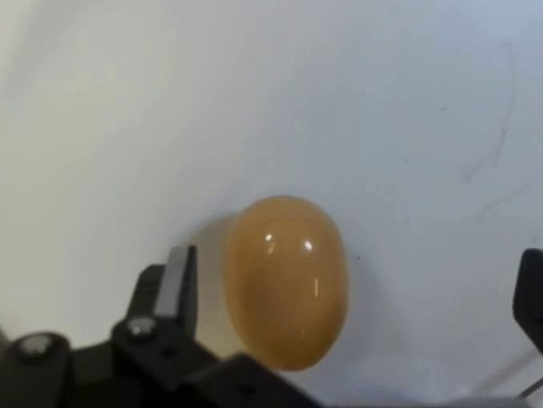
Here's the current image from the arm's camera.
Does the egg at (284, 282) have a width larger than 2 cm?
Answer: Yes
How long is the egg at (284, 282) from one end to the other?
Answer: 5.8 cm, roughly.
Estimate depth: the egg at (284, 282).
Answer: Somewhere near 18.3 cm.
